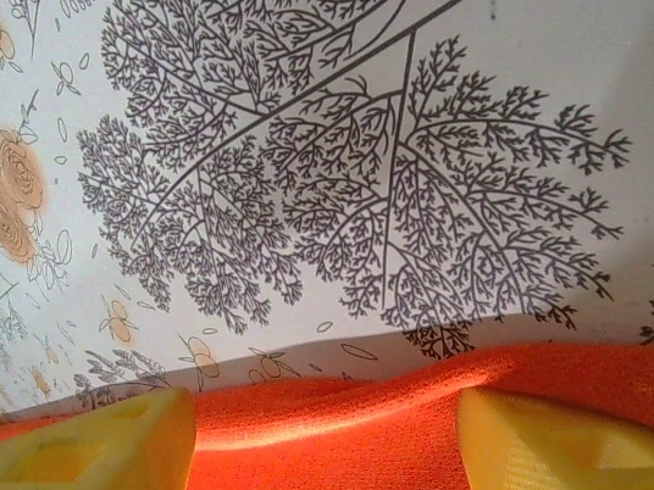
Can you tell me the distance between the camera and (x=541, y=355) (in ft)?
0.262

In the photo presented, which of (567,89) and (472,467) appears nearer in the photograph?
(567,89)

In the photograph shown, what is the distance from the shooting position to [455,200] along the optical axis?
0.078m

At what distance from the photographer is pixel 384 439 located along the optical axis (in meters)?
0.110

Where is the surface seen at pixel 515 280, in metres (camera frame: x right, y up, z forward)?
(0.031, -0.006, 0.078)

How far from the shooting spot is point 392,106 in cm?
7.7

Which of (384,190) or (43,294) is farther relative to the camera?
(43,294)

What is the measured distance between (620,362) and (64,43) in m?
0.142

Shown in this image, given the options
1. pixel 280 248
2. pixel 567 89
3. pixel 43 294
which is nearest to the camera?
pixel 567 89

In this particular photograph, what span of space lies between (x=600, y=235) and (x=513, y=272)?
0.015 meters

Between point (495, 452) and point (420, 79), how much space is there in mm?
62

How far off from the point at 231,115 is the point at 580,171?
66 mm

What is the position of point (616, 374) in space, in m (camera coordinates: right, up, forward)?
(0.044, -0.020, 0.073)

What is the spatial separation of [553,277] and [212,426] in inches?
4.08

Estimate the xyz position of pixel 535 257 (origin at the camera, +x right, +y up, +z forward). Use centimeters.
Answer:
(3.3, -0.2, 7.5)

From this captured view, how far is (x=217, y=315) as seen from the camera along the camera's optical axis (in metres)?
0.134

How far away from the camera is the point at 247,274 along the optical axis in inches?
4.67

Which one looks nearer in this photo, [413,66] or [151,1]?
[413,66]

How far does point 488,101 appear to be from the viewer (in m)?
0.068

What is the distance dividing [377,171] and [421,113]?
0.013 m

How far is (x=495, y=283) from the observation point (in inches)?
3.17

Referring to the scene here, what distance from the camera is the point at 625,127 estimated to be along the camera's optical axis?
0.198 ft

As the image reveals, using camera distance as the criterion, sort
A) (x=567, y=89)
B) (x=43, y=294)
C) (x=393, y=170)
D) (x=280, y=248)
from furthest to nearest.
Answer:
1. (x=43, y=294)
2. (x=280, y=248)
3. (x=393, y=170)
4. (x=567, y=89)
